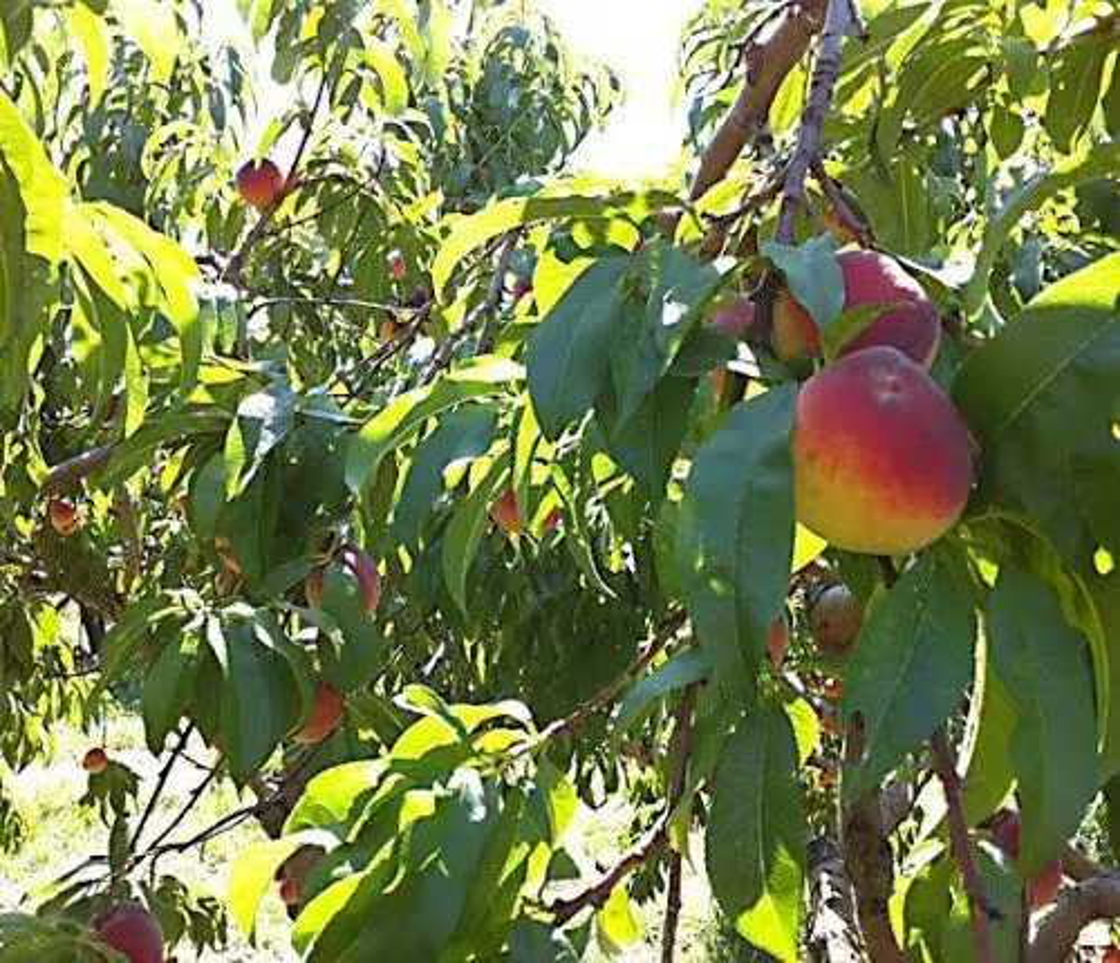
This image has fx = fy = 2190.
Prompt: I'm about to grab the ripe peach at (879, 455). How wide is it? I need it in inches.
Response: Looks like 2.9 in.

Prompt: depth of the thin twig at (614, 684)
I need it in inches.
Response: Estimated at 42.7 in.

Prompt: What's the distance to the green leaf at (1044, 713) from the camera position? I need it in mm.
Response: The camera is 742 mm from the green leaf at (1044, 713).

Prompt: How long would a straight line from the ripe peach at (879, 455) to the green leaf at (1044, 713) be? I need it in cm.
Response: Straight line: 11.0 cm.

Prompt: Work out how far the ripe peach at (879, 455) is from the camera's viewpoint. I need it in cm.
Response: It's about 78.5 cm away.

